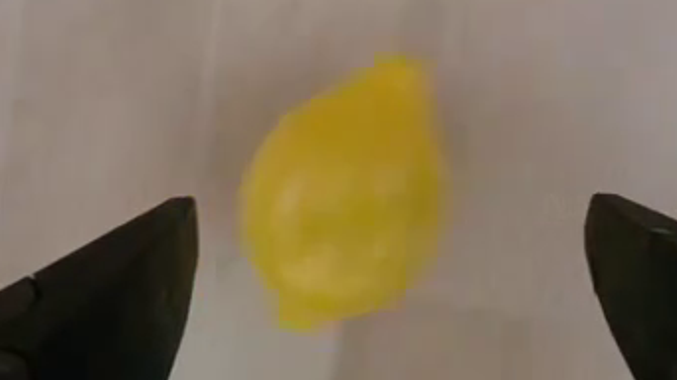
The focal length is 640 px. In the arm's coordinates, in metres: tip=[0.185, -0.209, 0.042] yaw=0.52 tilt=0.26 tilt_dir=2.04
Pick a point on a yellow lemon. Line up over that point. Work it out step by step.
Yellow lemon: pixel (343, 190)
Where the gripper would land: (365, 197)
Gap right in the picture: about -0.005 m
Gap up in the picture: about 0.002 m
Picture right, in the arm's axes = (cos(yaw), sin(yaw)) = (cos(0.52), sin(0.52)) = (0.868, 0.497)
Picture up, in the arm's axes = (-sin(yaw), cos(yaw)) = (-0.497, 0.868)
Move = gap right * picture right + gap up * picture up = -0.005 * (0.868, 0.497) + 0.002 * (-0.497, 0.868) = (-0.005, -0.001) m
Goal = tip + move = (0.185, -0.209) + (-0.005, -0.001) = (0.180, -0.210) m
Distance to move = sqrt((-0.005)^2 + (-0.001)^2) = 0.005 m
Lined up already (within 0.02 m)? 0.005 < 0.02, so yes
